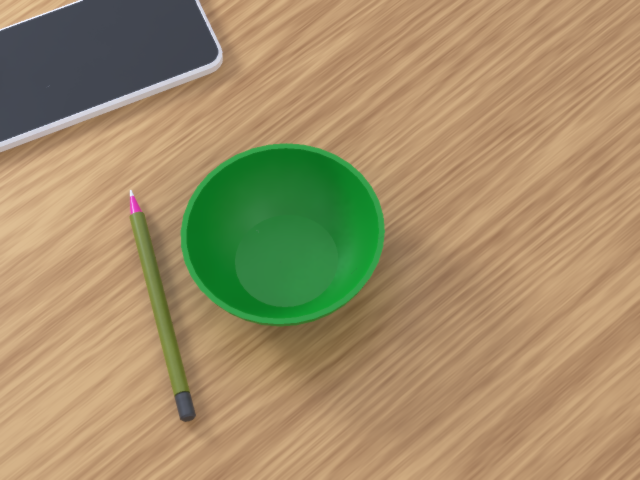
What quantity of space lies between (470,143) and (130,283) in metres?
0.201

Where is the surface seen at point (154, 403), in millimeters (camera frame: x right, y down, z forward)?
(-85, 84, 879)

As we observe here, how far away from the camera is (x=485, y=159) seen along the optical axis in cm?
93.7

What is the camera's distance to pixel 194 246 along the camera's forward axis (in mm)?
889

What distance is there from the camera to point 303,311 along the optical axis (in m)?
0.888

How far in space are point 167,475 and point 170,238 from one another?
135mm

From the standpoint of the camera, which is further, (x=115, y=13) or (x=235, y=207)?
(x=115, y=13)

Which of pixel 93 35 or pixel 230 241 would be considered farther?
pixel 93 35

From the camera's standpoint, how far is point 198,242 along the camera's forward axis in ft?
2.933

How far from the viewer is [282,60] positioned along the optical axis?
97.3 centimetres

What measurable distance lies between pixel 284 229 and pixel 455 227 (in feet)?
0.300

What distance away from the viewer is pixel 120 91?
959 millimetres

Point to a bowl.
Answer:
[282, 234]

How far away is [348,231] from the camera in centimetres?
90.7

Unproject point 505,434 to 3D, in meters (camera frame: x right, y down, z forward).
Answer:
(0.093, 0.098, 0.862)

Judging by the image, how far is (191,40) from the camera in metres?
0.973

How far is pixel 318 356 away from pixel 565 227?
0.150m
